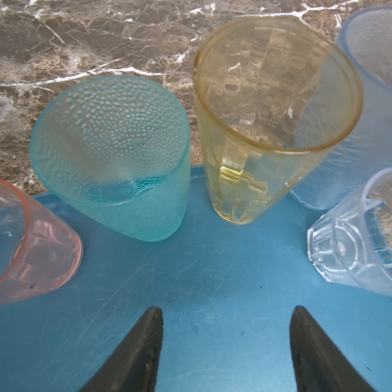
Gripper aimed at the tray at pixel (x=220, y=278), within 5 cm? no
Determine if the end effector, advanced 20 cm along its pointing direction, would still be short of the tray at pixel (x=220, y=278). no
